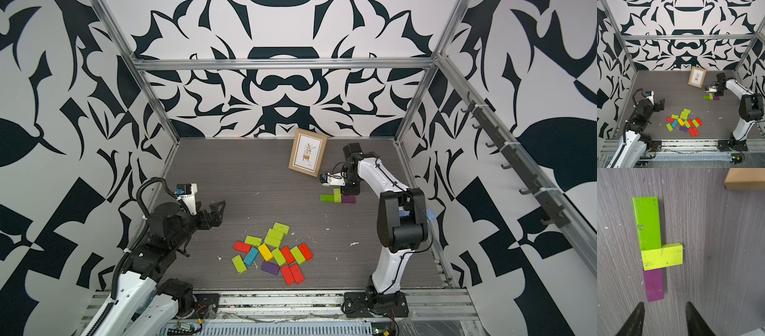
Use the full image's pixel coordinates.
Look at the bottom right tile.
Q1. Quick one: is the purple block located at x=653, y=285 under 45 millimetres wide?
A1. yes

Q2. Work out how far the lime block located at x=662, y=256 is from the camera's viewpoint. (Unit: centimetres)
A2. 13.6 centimetres

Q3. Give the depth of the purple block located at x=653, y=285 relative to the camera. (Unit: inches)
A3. 5.9 inches

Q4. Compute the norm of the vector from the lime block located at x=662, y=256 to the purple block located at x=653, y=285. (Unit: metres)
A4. 0.047 metres

